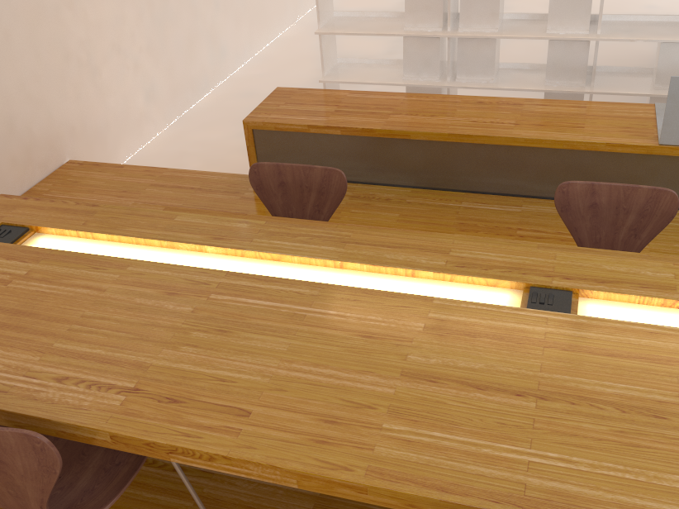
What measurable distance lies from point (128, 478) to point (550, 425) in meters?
0.85

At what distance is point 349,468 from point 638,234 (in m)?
1.64

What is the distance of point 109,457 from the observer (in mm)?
1585

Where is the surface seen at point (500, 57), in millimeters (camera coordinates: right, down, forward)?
(1425, -1738, 6443)

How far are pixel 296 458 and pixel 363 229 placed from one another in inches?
51.1

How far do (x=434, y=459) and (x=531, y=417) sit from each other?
0.65ft

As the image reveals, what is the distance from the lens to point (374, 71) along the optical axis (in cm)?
506

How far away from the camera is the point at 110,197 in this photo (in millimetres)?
4113

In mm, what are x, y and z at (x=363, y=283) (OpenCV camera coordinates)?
(56, 68, 1694)

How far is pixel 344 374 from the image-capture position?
1.41 metres

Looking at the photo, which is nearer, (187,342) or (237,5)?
(187,342)

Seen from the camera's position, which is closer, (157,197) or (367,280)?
(367,280)

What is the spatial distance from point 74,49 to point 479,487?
4.19 metres

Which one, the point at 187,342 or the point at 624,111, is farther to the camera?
the point at 624,111

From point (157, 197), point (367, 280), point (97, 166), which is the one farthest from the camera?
point (97, 166)

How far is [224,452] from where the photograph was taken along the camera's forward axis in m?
1.27

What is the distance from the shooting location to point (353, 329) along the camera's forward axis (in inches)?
60.0

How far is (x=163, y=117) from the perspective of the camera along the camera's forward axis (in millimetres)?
5588

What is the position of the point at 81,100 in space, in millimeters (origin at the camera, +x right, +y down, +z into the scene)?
(-1635, -976, 4648)

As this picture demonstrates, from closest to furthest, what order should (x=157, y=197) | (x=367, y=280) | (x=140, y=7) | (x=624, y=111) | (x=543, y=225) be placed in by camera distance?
(x=367, y=280) → (x=543, y=225) → (x=624, y=111) → (x=157, y=197) → (x=140, y=7)

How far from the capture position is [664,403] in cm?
129

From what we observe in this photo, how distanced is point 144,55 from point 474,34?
2.35m

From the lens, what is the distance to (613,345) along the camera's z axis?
1420mm
